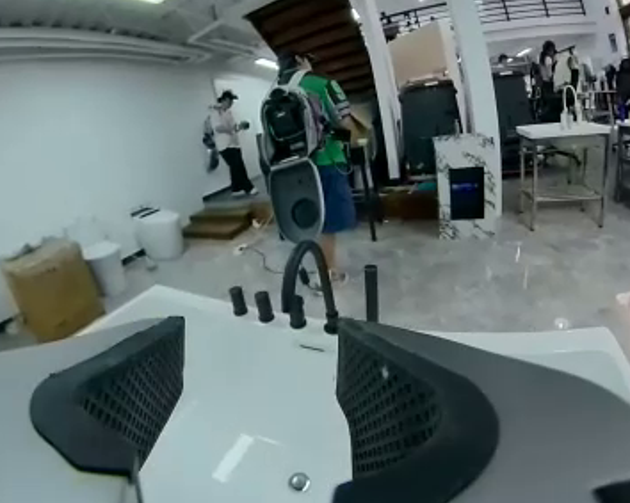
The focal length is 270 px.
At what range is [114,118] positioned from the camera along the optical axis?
233.0 cm

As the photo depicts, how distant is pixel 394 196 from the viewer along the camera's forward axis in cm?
271.1

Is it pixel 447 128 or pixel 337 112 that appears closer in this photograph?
pixel 337 112

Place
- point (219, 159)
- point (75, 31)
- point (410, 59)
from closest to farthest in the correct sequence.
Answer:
point (75, 31)
point (410, 59)
point (219, 159)

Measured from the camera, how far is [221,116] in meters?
3.749

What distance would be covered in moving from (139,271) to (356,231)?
234.6cm

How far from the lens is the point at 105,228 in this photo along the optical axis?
2.446 m

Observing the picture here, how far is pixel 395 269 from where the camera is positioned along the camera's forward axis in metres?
2.056

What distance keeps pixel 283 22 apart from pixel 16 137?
11.390 ft

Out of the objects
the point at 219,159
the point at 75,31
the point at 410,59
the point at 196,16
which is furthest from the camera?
the point at 219,159

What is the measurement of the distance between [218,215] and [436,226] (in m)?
2.621

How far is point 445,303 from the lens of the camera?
1.652m

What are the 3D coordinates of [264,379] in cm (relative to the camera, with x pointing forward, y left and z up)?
(63.4, 11.0, -31.1)

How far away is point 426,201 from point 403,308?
4.468 ft

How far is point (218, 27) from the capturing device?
267.3 cm

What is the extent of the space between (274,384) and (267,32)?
400.7 centimetres

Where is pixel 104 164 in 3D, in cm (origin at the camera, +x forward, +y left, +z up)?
(231.3, 235.0, 90.2)

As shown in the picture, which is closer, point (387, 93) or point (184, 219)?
point (387, 93)

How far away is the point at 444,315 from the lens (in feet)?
5.124

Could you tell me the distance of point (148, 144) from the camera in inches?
112.34

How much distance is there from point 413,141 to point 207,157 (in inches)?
121.25

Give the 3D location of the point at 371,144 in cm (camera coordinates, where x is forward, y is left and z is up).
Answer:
(266.8, -61.1, 107.2)

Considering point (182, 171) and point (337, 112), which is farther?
point (182, 171)
